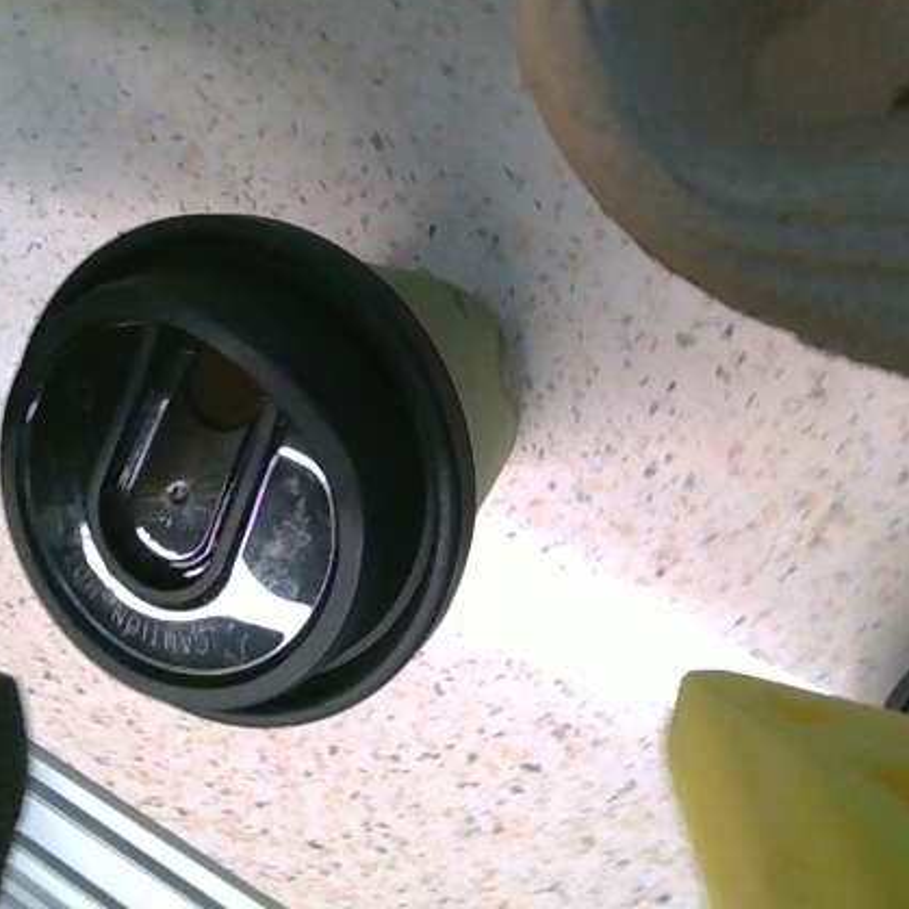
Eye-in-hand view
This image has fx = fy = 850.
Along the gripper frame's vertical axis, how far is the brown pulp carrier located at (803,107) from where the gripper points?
0.057 m up
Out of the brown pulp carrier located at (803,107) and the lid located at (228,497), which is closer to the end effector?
the lid
